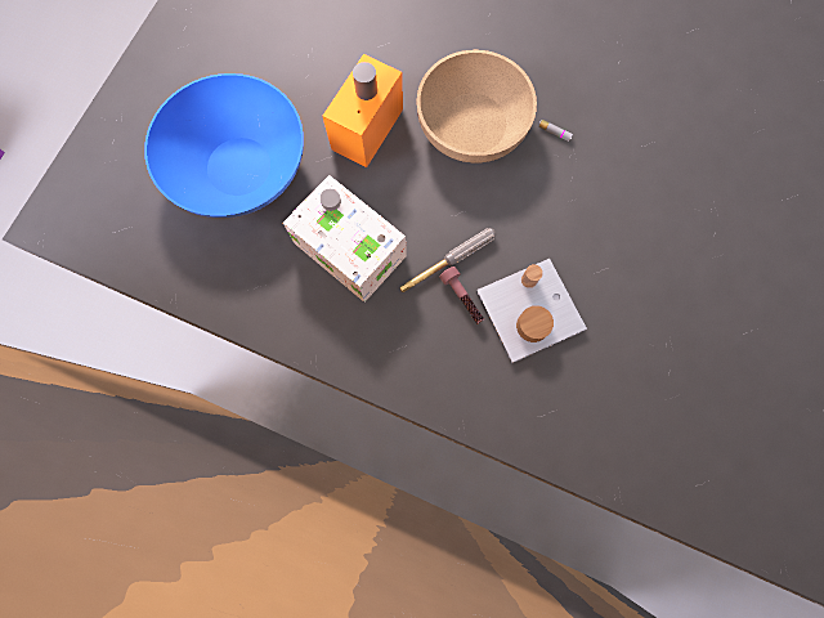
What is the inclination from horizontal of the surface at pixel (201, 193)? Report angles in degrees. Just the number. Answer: 38
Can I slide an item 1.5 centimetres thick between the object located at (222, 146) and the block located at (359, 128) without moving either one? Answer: Yes
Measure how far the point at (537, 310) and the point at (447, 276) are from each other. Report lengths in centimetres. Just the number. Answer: 11.3
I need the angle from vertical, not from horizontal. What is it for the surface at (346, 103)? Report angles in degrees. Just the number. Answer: 90
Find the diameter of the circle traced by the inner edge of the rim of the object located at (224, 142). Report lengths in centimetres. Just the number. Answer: 18.3
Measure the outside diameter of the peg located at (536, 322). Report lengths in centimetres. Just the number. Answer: 3.9
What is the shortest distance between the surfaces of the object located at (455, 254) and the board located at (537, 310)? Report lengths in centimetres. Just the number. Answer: 4.2
